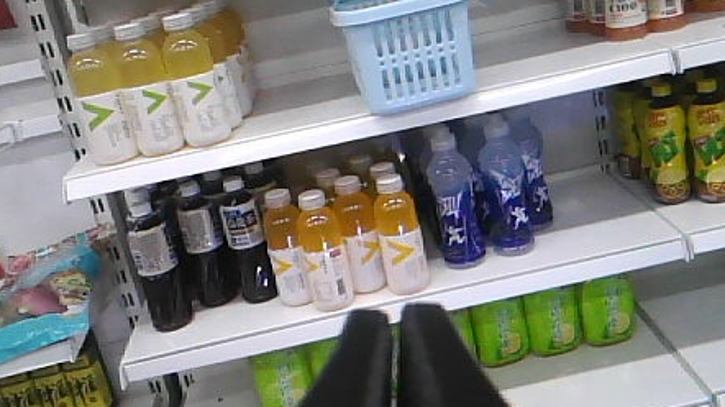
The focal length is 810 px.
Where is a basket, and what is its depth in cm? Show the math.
Position in the image: (401, 12)
Edge pixels: (348, 49), (467, 20)
Span in the image = sqrt((467 - 348)^2 + (49 - 20)^2) = 122 px
Real span: about 16.7 cm
Depth = focal length * real span / span in the image = 810 * 16.7 / 122 = 110.9 cm
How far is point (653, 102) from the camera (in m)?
1.347
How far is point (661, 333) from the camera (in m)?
1.480
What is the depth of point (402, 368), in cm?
10.4
